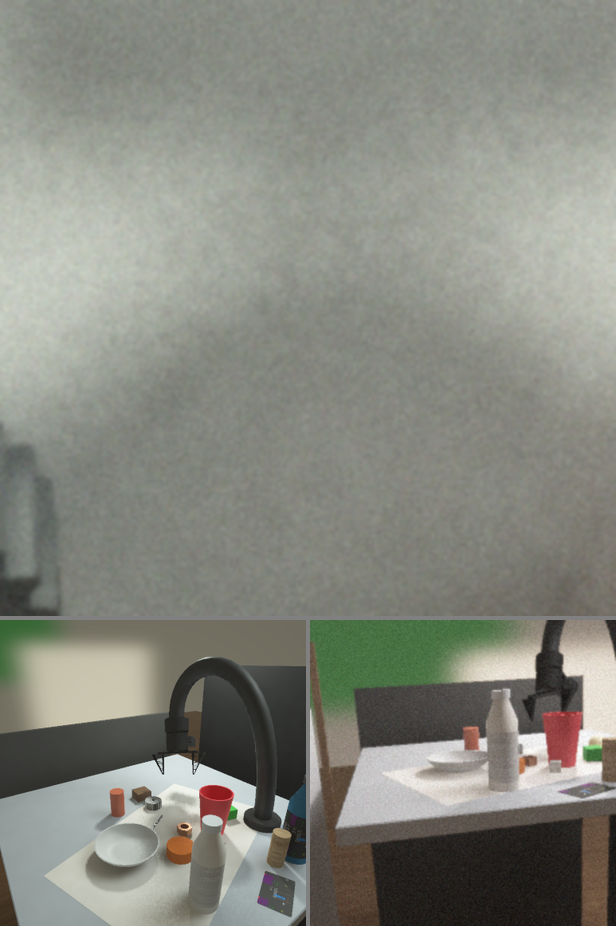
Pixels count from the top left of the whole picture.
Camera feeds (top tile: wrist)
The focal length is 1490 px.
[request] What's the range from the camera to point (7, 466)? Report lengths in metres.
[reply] Around 0.195 metres.
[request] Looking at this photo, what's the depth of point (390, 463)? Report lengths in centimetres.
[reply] I'd estimate 21.4 centimetres.
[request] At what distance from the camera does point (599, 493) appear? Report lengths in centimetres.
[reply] It's roughly 22.6 centimetres from the lens.
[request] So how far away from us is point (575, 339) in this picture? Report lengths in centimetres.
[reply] 20.4 centimetres from the camera.
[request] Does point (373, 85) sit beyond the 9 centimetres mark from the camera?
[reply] yes
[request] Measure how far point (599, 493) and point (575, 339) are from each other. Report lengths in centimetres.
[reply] Close to 3.4 centimetres.
